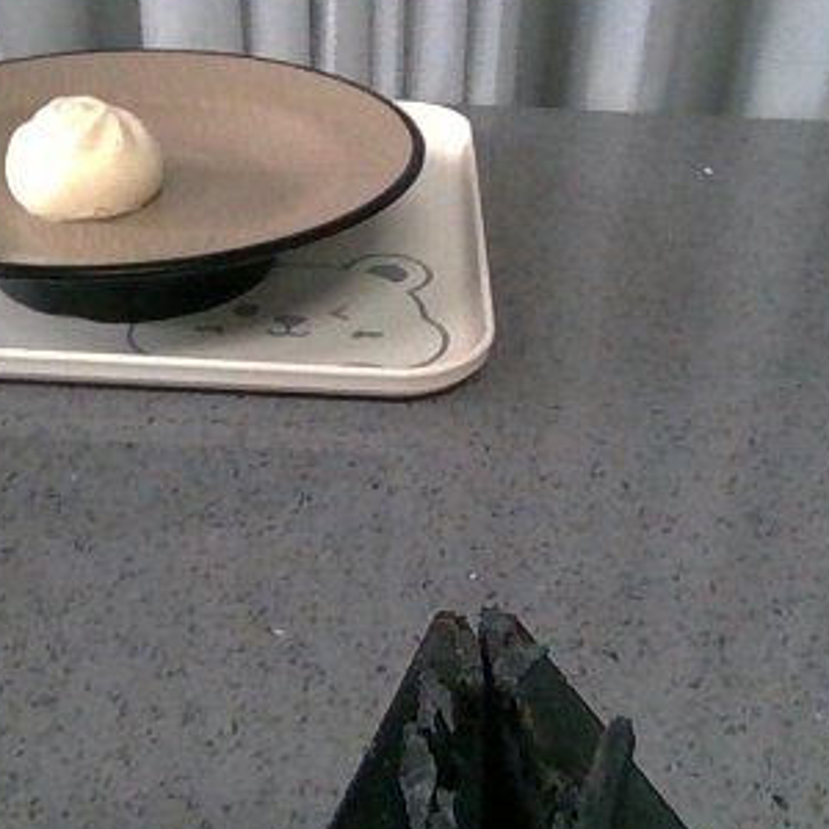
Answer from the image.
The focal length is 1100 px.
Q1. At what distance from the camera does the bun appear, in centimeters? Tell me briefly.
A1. About 40.6cm.

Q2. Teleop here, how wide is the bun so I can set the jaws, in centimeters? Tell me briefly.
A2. I'd say 5.8cm.

